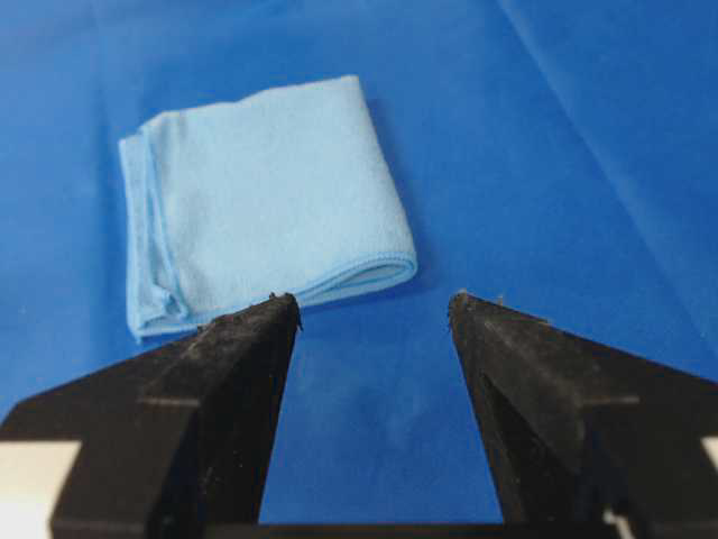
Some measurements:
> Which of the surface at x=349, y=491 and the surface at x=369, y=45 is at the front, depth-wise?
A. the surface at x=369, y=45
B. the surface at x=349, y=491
B
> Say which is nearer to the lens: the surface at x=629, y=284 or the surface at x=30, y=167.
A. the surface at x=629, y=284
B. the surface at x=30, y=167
A
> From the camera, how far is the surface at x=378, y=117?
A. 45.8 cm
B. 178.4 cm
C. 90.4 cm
A
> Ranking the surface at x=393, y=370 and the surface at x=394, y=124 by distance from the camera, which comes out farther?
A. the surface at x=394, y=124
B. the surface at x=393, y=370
A
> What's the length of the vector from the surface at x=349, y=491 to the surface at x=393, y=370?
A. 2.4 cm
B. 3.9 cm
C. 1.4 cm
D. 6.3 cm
D
